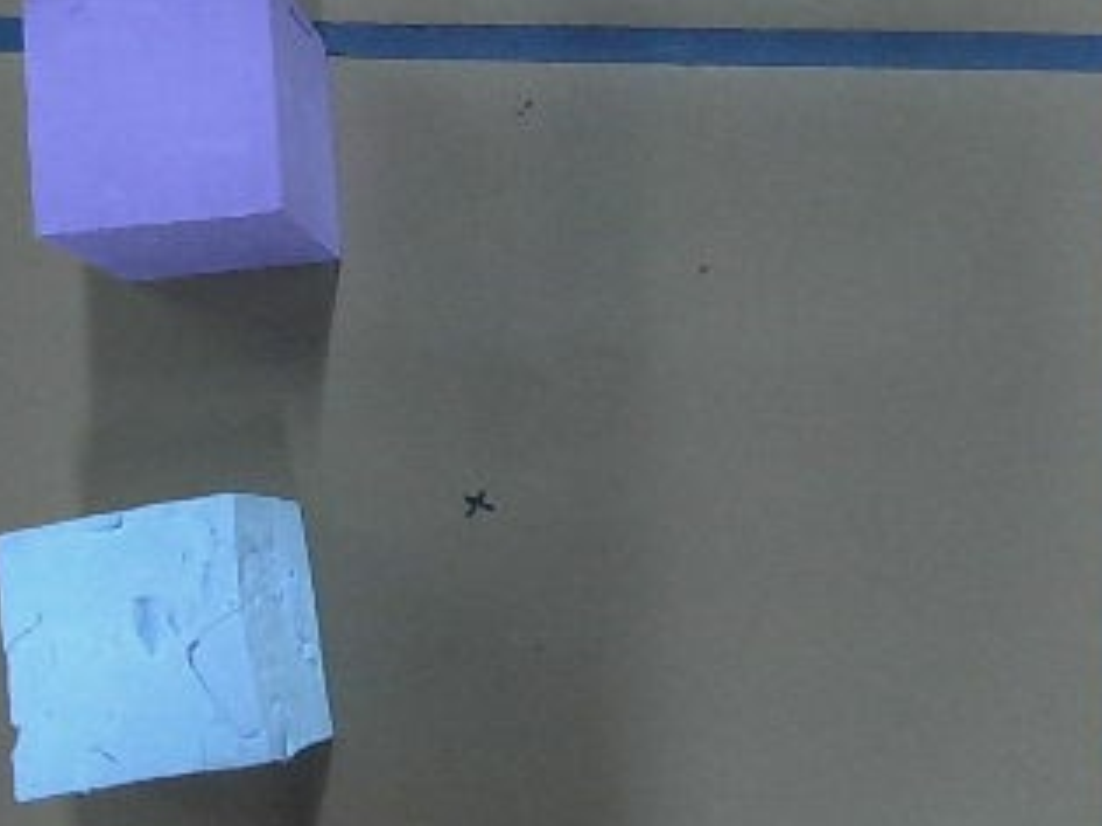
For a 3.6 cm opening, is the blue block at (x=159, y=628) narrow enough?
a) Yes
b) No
b)
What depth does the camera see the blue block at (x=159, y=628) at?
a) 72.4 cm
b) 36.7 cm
b)
